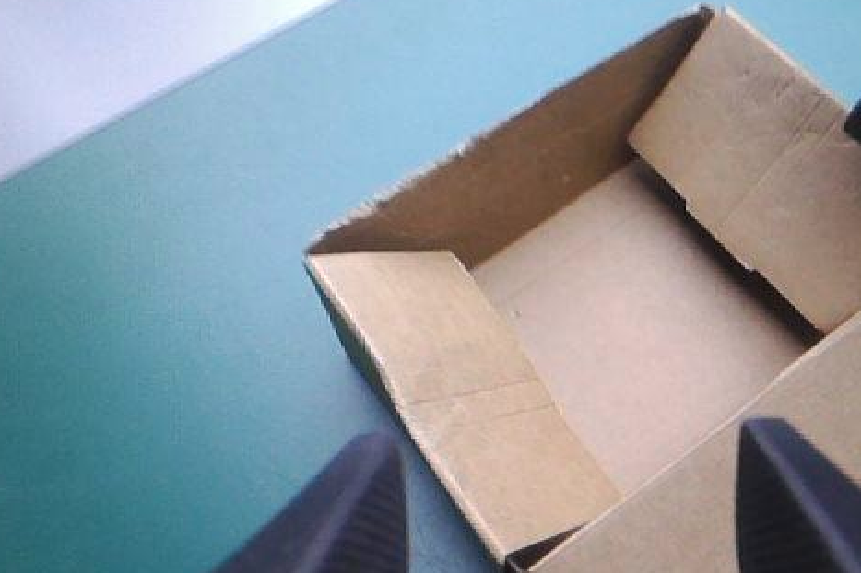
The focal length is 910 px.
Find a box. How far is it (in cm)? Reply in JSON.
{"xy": [568, 297], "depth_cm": 55.1}
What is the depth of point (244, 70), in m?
0.664
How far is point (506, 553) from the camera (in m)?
0.368
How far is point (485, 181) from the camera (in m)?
0.486
